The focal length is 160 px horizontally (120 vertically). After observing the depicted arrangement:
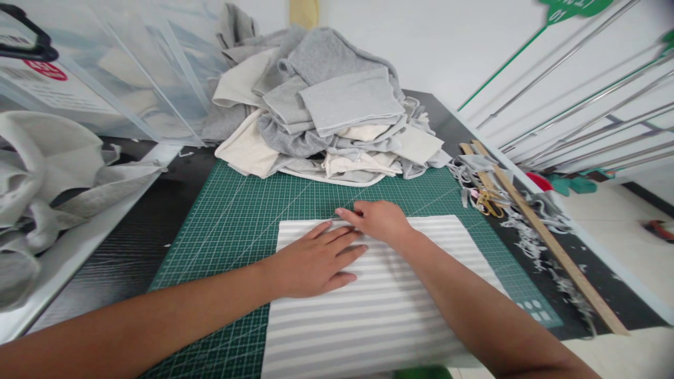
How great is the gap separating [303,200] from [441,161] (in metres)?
0.418

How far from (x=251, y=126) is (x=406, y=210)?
1.314ft

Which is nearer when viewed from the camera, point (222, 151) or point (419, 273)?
point (419, 273)

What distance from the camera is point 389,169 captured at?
0.382 metres

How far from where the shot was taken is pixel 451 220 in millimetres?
359

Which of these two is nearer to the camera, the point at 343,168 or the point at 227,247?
the point at 227,247

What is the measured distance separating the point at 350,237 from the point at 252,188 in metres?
0.229

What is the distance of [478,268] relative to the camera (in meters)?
0.301

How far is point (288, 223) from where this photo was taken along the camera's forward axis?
291mm

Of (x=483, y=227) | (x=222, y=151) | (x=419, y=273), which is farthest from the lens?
(x=483, y=227)

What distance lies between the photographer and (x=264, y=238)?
0.270m

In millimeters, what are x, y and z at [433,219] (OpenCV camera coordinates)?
(220, 90, 354)

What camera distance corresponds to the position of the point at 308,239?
10.10 inches

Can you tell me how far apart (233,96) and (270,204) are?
11.39 inches

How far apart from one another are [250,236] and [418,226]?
32.3cm

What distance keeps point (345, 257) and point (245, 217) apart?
19.4 cm

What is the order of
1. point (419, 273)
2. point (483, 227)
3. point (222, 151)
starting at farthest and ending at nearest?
point (483, 227) > point (222, 151) > point (419, 273)

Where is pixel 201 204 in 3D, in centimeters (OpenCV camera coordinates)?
(-23.8, 3.8, 29.2)

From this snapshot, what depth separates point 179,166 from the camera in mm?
342

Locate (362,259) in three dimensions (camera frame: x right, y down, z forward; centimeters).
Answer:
(4.8, 15.7, 26.6)

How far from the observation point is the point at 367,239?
11.75 inches

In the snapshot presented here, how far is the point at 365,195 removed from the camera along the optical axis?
1.194 feet
